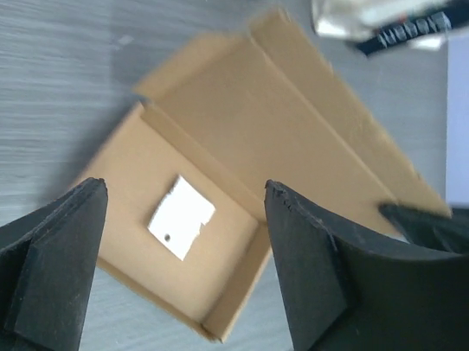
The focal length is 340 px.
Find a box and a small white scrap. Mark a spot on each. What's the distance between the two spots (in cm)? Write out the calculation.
Box: pixel (245, 109), depth ≈ 24.8 cm
Small white scrap: pixel (179, 217), depth ≈ 35.1 cm
Gap in the image plane ≈ 11.3 cm
Depth gap = 35.1 - 24.8 = 10.3 cm
Straight-line distance = sqrt(gap in the image plane^2 + depth gap^2) = sqrt(11.3^2 + 10.3^2) = 15.3 cm
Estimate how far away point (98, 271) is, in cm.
31.6
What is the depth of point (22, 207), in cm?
28.2
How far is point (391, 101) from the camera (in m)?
0.56
